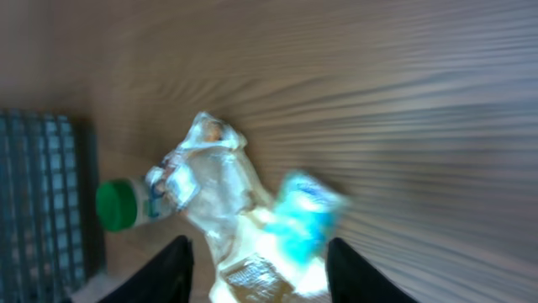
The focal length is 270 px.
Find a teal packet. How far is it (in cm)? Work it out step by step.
Pixel: (308, 207)
Opposite edges: (285, 254), (319, 181)
Size in the image = √((319 - 285)² + (254 - 181)²) = 81 px
Physical size ≈ 6.9 cm
Distance from the camera = focal length × physical size / size in the image = 270 × 6.9 / 81 = 23.0 cm
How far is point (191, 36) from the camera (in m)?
0.35
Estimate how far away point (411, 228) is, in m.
0.21
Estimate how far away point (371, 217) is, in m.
0.23
